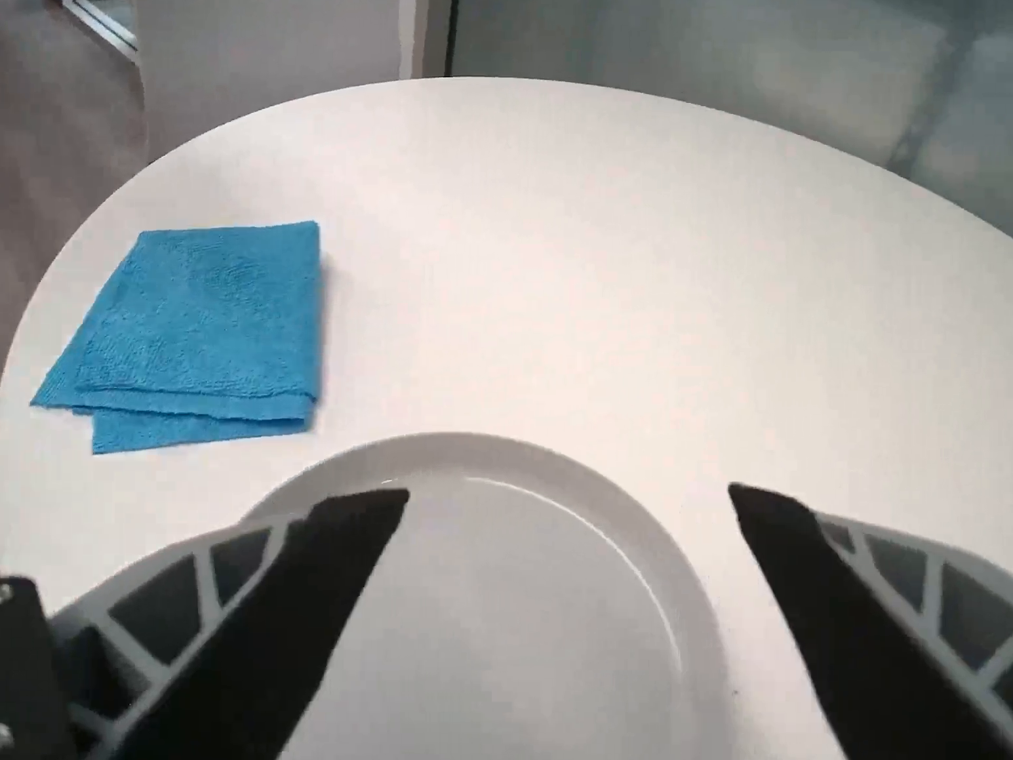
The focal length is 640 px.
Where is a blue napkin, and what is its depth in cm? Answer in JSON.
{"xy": [193, 347], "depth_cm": 30.7}
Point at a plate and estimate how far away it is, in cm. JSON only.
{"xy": [502, 758], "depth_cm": 20.0}
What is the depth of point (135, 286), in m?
0.331
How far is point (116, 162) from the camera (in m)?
1.899
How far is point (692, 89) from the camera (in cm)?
103.6
